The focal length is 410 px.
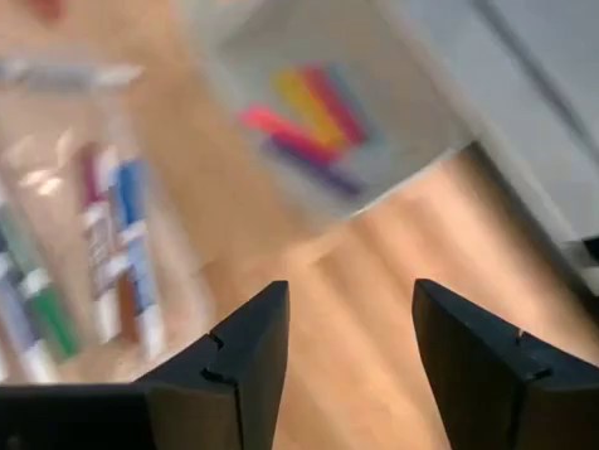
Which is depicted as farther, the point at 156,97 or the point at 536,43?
the point at 536,43

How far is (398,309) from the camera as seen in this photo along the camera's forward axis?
13.05 inches

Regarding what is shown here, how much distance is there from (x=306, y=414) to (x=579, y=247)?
11.88 inches

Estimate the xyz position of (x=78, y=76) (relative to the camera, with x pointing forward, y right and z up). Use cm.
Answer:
(31.8, -16.9, 11.4)

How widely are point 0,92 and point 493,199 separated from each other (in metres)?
0.42

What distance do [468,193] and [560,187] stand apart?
4.726 ft

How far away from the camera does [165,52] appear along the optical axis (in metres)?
0.35

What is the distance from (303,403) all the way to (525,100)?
1737 millimetres

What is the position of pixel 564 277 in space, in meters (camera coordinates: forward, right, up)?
(0.375, 0.253, -0.050)

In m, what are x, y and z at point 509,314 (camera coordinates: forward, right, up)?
(0.353, 0.187, -0.080)

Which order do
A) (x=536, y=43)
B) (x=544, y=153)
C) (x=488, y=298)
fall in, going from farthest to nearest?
(x=536, y=43) > (x=544, y=153) > (x=488, y=298)

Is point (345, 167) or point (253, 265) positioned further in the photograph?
point (345, 167)

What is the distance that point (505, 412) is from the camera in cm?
6.2

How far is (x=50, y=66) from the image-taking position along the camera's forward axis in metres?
0.32

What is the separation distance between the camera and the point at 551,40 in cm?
175.0

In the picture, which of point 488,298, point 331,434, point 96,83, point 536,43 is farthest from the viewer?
point 536,43

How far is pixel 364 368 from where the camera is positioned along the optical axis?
312 mm

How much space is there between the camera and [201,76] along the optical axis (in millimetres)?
347

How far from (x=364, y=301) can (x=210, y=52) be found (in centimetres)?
24.8

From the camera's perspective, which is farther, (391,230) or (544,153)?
(544,153)

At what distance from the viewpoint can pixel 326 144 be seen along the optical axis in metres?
0.35

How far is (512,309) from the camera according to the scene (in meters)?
0.36

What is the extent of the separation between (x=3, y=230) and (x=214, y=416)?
299 mm
